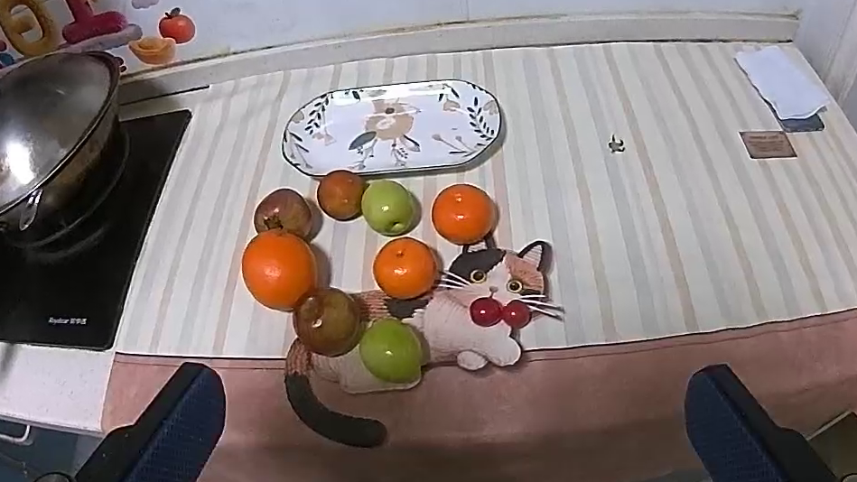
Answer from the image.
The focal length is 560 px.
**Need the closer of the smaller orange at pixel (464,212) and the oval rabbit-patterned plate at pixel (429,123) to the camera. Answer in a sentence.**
Depth-wise, of the smaller orange at pixel (464,212) and the oval rabbit-patterned plate at pixel (429,123), the nearer is the smaller orange.

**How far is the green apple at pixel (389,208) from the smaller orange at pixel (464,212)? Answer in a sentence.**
As the crow flies, the green apple at pixel (389,208) to the smaller orange at pixel (464,212) is 7.8 cm.

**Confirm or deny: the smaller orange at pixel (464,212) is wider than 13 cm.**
no

